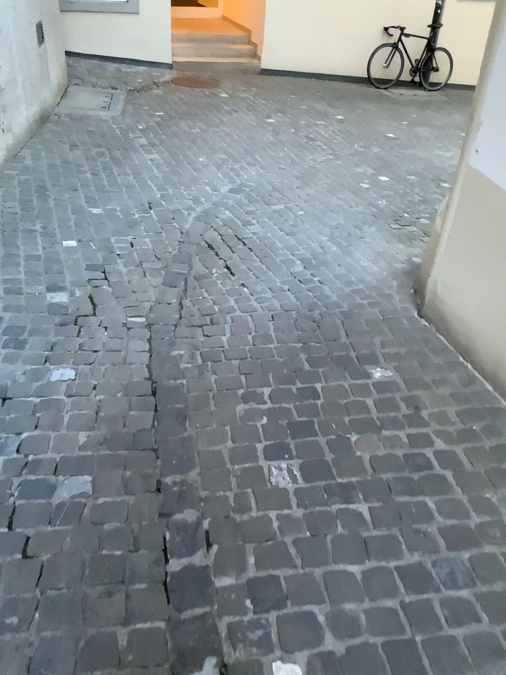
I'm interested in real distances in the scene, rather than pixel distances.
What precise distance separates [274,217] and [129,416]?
7.67 feet

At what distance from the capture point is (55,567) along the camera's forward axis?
159 cm

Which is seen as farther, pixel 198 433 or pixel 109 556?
pixel 198 433

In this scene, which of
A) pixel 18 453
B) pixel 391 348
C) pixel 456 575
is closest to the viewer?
pixel 456 575

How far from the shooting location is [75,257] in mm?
3354

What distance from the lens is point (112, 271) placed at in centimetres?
324

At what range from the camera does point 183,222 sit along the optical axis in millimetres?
3959

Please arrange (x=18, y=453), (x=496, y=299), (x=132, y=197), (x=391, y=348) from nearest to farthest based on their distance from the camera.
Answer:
(x=18, y=453) < (x=496, y=299) < (x=391, y=348) < (x=132, y=197)

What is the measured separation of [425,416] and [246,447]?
68 cm

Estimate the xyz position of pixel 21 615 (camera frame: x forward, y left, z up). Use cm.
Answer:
(147, 56, -67)

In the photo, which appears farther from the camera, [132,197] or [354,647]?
[132,197]

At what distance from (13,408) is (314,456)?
108 centimetres

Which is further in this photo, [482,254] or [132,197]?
[132,197]

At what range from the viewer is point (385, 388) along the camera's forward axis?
2.38m

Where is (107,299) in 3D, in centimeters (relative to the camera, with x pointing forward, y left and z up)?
(295, 72, 18)

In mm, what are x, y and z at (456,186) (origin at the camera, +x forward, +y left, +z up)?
(2523, -855, 635)

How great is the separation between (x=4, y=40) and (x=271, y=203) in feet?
7.54

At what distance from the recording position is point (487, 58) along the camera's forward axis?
7.47 feet

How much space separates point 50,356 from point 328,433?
1178 millimetres

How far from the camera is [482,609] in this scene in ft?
5.06

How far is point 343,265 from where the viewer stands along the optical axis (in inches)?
136

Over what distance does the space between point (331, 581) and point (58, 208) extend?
124 inches

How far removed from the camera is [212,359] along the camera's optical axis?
2542mm
